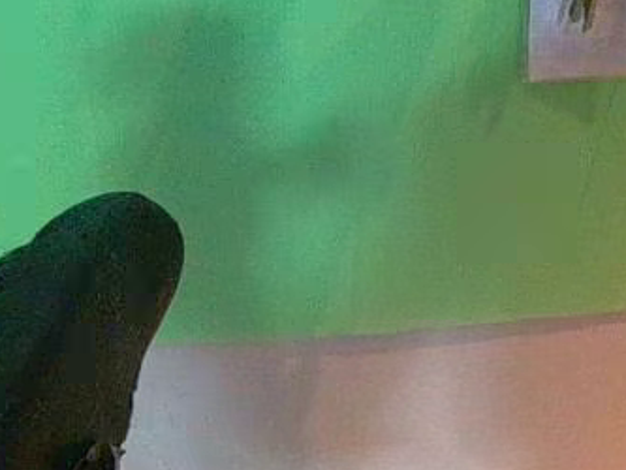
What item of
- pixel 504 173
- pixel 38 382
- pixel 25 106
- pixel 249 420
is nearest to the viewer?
pixel 38 382

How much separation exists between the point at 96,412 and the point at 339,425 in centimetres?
42.7

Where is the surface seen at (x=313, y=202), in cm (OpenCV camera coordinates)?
(0.0, -1.6, 36.6)

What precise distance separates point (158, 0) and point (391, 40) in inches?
3.78

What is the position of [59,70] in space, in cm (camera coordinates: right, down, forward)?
(-10.1, -6.5, 30.2)

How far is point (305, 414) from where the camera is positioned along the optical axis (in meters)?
0.479

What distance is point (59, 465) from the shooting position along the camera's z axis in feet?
0.237

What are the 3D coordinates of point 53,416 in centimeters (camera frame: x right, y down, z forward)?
(-2.3, 1.6, 7.1)

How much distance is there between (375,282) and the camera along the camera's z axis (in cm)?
40.8

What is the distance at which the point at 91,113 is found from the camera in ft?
1.041

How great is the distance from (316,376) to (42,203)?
192 millimetres

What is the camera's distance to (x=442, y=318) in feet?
1.427

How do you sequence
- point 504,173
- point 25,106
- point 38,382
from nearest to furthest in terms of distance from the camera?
point 38,382 → point 25,106 → point 504,173

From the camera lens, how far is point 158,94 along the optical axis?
31.6 centimetres

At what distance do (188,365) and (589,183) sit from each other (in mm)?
236

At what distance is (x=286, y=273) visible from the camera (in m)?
0.394

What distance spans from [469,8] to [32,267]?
26.5 cm

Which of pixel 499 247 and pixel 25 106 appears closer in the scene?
pixel 25 106

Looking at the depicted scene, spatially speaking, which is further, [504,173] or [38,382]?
[504,173]

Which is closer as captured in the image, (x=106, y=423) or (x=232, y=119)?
(x=106, y=423)

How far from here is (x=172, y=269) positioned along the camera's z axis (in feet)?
0.336

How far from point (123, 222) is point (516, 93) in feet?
0.920

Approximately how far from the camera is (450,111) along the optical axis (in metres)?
0.341
